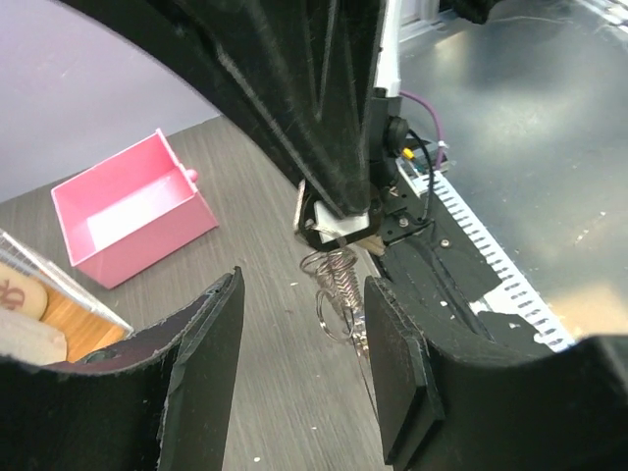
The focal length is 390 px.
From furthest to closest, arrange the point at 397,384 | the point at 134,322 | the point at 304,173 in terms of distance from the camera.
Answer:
the point at 134,322 → the point at 304,173 → the point at 397,384

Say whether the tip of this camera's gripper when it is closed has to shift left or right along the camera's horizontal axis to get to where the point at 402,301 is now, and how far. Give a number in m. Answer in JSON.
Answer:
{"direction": "right", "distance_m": 0.028}

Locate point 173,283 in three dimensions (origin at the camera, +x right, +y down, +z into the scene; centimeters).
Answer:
(-18.0, 5.8, 48.9)

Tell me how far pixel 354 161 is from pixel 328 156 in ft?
0.05

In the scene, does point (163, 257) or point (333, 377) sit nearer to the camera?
point (333, 377)

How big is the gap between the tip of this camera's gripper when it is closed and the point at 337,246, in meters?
0.02

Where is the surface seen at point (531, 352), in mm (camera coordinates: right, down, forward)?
(210, 112, 371)

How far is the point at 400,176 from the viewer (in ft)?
1.66

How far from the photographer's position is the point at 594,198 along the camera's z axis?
0.45 metres

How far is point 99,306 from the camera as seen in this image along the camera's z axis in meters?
0.46

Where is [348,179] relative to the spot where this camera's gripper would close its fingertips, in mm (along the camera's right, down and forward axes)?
(15, -38, -19)

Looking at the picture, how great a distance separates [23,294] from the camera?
1.486 feet

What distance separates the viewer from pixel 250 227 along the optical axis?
51.5 centimetres

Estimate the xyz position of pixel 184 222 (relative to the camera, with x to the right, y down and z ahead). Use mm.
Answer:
(-164, -19, 487)

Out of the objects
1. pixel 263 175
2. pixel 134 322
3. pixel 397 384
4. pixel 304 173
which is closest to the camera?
pixel 397 384

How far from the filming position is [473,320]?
0.40 meters

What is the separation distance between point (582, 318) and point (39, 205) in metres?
0.76

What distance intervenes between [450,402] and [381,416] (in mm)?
62

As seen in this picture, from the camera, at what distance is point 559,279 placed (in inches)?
15.91

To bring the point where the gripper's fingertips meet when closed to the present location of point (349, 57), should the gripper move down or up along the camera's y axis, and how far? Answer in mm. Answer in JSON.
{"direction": "up", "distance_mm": 81}

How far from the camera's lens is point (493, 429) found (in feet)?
0.18

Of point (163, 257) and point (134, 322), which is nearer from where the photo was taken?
point (134, 322)

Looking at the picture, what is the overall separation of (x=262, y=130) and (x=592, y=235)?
44.3cm

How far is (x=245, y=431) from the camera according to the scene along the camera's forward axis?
15.03 inches

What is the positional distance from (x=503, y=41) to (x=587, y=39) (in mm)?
117

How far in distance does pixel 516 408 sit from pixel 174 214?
0.47 m
